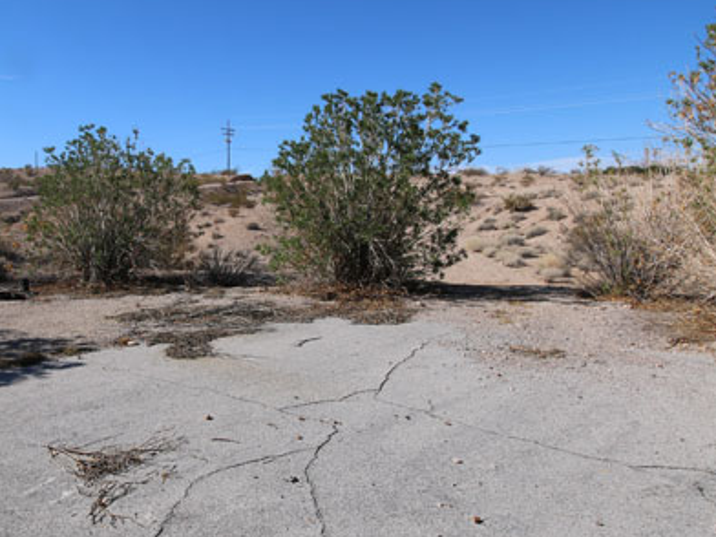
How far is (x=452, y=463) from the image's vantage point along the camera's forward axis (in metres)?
4.12

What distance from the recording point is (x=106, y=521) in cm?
314

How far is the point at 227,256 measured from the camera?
1366 centimetres

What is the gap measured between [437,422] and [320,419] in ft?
2.58

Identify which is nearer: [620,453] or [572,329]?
[620,453]

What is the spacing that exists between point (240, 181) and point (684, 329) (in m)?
33.3

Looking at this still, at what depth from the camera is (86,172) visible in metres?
12.2

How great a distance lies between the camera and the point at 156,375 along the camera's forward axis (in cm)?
579

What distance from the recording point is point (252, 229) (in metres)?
23.4

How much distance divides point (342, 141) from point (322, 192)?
88 centimetres

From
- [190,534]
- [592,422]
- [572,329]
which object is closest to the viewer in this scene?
[190,534]

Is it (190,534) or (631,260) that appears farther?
(631,260)

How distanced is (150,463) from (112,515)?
657mm

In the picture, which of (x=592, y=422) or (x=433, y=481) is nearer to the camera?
(x=433, y=481)

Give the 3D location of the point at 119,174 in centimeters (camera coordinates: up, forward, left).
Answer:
(173, 1229, 437)

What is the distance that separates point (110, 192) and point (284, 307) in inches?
184

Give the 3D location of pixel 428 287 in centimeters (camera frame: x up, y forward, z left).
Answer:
(-32, 1193, -113)

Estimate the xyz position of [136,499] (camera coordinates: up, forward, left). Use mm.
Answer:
(-1160, 3385, 1115)

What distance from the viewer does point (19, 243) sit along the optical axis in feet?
45.4

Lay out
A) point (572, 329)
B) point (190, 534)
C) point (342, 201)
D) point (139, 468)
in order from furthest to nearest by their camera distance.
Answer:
point (342, 201), point (572, 329), point (139, 468), point (190, 534)

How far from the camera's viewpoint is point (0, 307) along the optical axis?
951cm

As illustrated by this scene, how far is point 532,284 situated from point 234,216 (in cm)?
1356

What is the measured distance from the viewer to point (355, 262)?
11012mm
